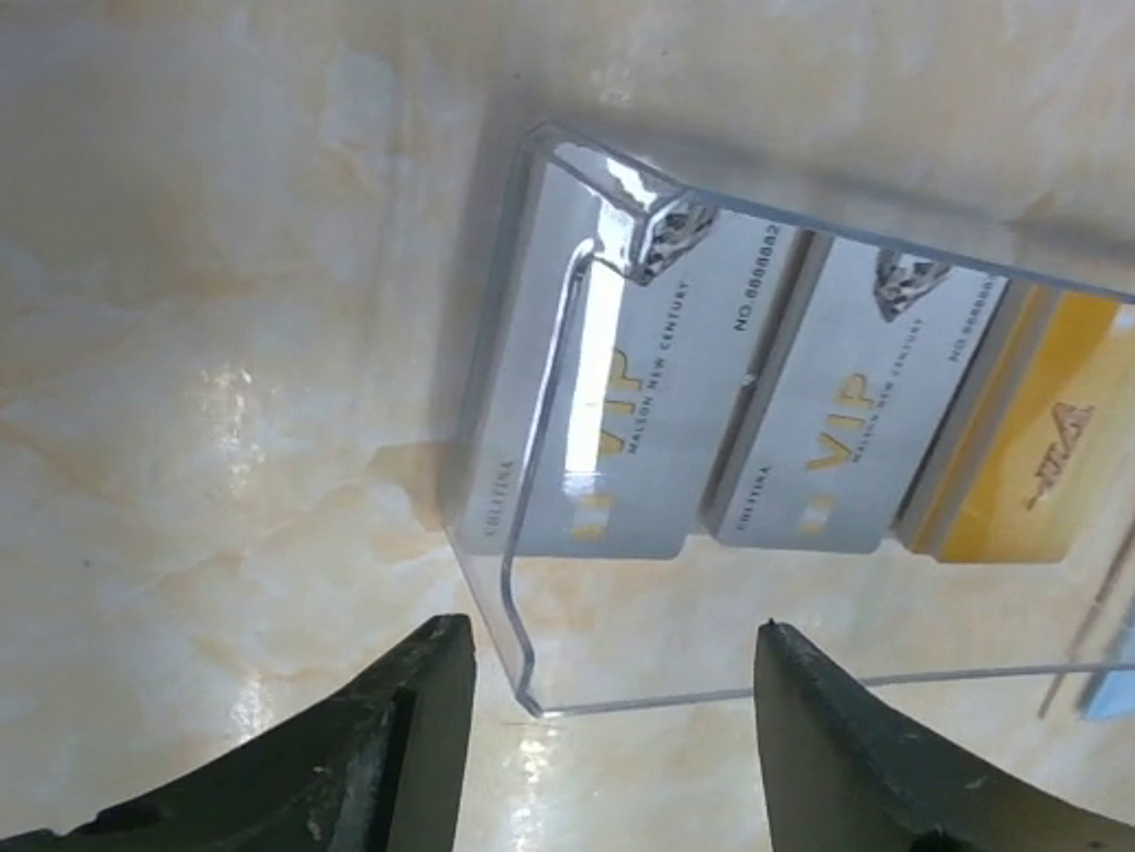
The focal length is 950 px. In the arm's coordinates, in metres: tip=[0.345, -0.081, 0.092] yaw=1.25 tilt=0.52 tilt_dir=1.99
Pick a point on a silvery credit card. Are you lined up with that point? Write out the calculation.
Silvery credit card: pixel (884, 323)
Going straight down, the gripper lands at: (473, 450)
Gap right in the image ≈ 0.106 m
Gap up in the image ≈ 0.017 m
Image right, in the arm's axes = (cos(yaw), sin(yaw)) = (cos(1.25), sin(1.25)) = (0.315, 0.949)
Image up, in the arm's axes = (-sin(yaw), cos(yaw)) = (-0.949, 0.315)
Move = gap right * image right + gap up * image up = 0.106 * (0.315, 0.949) + 0.017 * (-0.949, 0.315) = (0.017, 0.106) m
New position = tip + move = (0.345, -0.081) + (0.017, 0.106) = (0.362, 0.025) m
Length of the move = sqrt(0.017^2 + 0.106^2) = 0.107 m
Lined up (within 0.02 m)? 0.107 >= 0.02, so no
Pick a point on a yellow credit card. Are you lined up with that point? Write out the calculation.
Yellow credit card: pixel (1046, 461)
Going straight down, the gripper lands at: (473, 450)
Gap right in the image ≈ 0.157 m
Gap up in the image ≈ -0.024 m
Image right, in the arm's axes = (cos(yaw), sin(yaw)) = (cos(1.25), sin(1.25)) = (0.315, 0.949)
Image up, in the arm's axes = (-sin(yaw), cos(yaw)) = (-0.949, 0.315)
Move = gap right * image right + gap up * image up = 0.157 * (0.315, 0.949) + (-0.024) * (-0.949, 0.315) = (0.072, 0.141) m
New position = tip + move = (0.345, -0.081) + (0.072, 0.141) = (0.417, 0.060) m
Length of the move = sqrt(0.072^2 + 0.141^2) = 0.158 m
Lined up (within 0.02 m)? 0.158 >= 0.02, so no
